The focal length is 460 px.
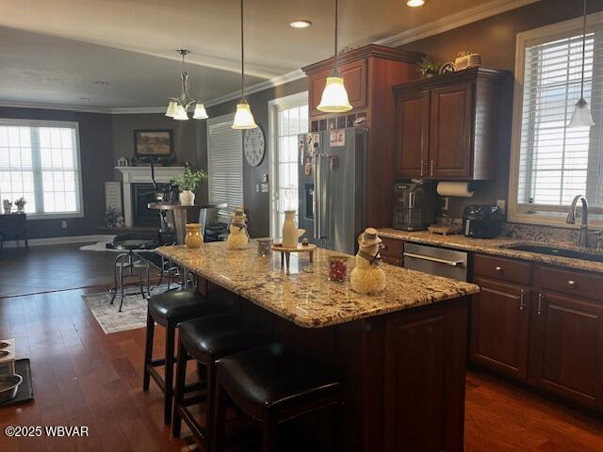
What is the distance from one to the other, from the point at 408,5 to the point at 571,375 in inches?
107

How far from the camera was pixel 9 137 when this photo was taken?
8391 mm

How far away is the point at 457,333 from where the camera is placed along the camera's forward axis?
1990 mm

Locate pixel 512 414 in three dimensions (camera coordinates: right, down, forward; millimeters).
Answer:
(1221, 1096, 2693)

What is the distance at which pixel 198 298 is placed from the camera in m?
2.79

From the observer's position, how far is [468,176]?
11.4 feet

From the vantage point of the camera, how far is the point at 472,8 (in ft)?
11.7

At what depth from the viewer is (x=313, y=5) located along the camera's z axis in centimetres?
340

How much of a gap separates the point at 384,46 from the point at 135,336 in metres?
3.32

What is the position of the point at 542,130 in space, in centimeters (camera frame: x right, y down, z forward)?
(174, -69, 336)

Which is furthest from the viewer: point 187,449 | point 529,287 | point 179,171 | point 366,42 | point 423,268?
point 179,171

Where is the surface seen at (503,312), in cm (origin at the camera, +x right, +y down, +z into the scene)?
(130, 55, 299)

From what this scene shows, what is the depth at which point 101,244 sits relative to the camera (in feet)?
28.6

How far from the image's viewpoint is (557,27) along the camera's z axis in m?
3.17

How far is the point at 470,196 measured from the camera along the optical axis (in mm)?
3707

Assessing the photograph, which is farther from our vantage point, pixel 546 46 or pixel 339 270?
pixel 546 46

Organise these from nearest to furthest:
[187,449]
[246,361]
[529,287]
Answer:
[246,361]
[187,449]
[529,287]

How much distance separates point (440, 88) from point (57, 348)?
3.63 metres

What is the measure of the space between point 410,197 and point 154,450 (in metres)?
2.64

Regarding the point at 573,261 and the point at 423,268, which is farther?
the point at 423,268

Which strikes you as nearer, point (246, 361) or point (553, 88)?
point (246, 361)

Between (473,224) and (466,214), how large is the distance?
0.35ft

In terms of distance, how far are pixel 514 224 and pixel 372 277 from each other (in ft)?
6.98
